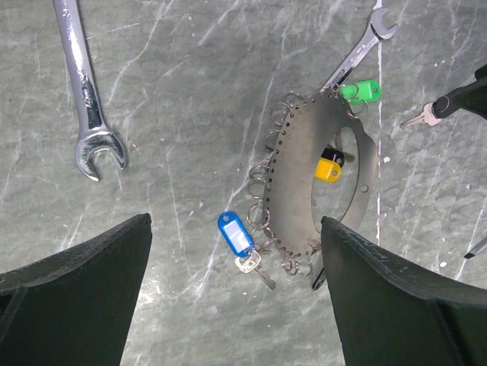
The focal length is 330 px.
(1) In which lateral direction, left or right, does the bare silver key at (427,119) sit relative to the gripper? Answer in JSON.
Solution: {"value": "right"}
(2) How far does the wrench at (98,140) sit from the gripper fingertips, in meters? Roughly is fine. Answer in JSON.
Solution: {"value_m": 0.21}
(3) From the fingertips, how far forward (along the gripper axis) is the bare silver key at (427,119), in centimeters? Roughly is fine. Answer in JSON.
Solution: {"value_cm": 21}
